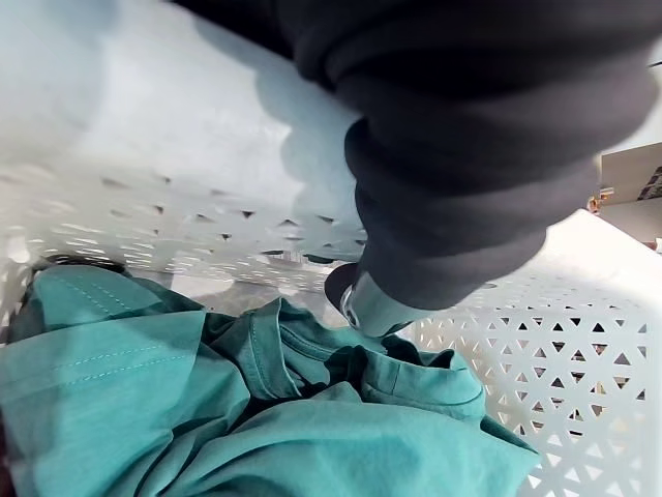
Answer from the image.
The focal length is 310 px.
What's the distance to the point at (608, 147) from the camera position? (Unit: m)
about 0.04 metres

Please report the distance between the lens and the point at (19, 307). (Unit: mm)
about 117 millimetres

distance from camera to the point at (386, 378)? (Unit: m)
about 0.17 metres

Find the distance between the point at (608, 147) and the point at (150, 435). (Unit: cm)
about 15 centimetres

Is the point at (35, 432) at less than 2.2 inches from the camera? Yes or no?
no

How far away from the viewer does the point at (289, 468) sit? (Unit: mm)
about 115 millimetres

